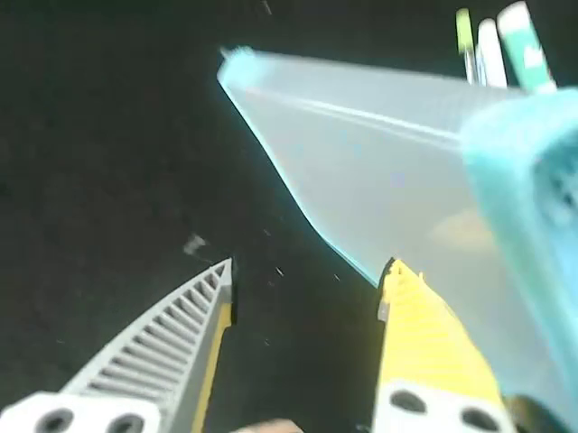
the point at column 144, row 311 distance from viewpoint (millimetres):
285
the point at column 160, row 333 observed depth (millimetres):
97
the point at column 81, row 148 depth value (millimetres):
305
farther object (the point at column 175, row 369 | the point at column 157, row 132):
point at column 157, row 132
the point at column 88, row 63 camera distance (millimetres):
316
